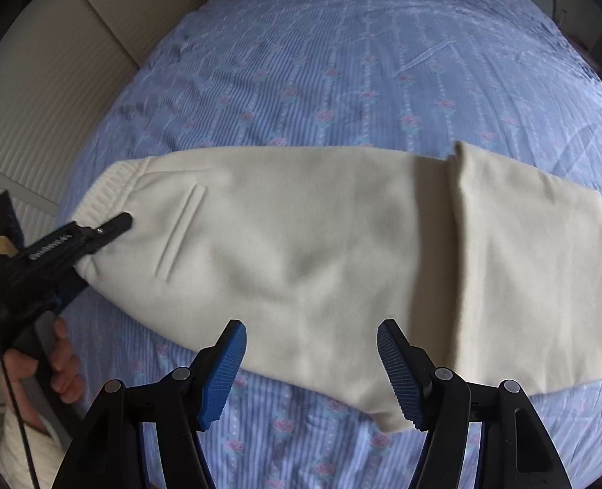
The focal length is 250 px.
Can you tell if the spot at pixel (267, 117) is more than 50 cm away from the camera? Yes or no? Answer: no
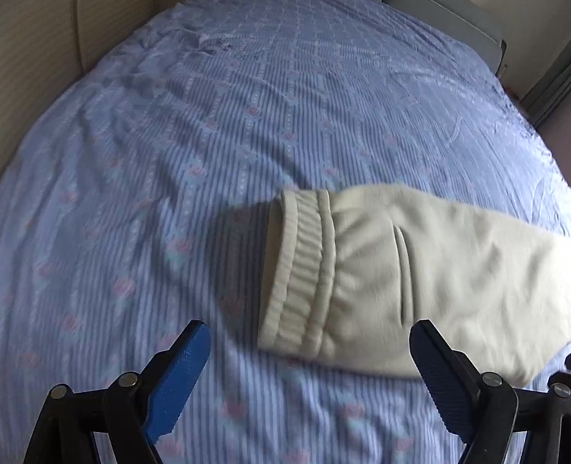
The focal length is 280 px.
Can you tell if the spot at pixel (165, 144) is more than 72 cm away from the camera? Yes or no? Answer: no
